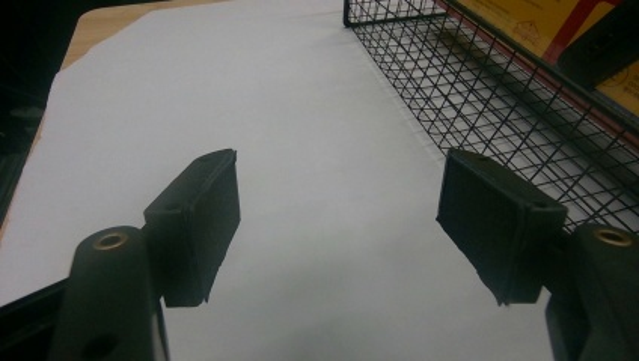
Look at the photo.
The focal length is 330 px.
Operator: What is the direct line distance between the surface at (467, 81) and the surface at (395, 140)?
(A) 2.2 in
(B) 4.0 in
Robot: B
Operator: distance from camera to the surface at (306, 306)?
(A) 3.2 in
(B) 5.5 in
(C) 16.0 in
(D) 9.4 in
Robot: B
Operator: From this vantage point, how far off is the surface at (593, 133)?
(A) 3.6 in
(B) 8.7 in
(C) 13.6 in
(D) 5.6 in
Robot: B
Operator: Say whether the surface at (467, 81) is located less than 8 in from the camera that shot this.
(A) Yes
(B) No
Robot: B
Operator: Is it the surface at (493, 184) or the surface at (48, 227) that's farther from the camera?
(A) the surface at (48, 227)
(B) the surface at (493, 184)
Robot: A
